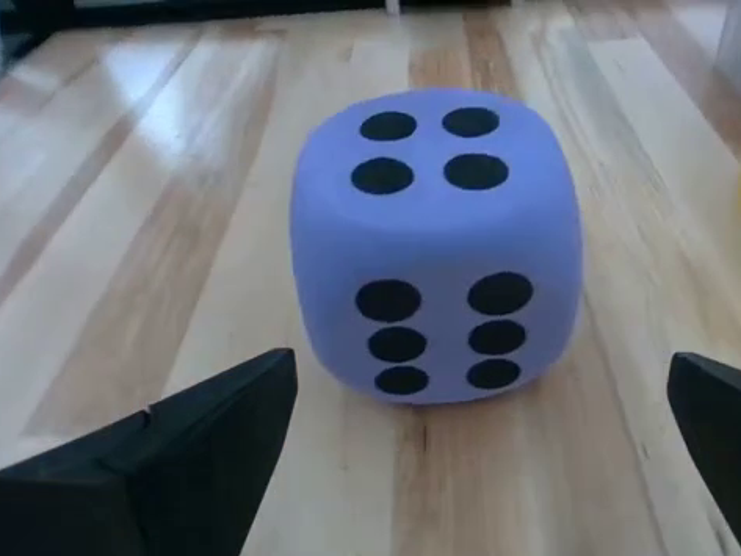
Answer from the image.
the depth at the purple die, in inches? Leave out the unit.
5.0
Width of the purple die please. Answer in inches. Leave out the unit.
3.0
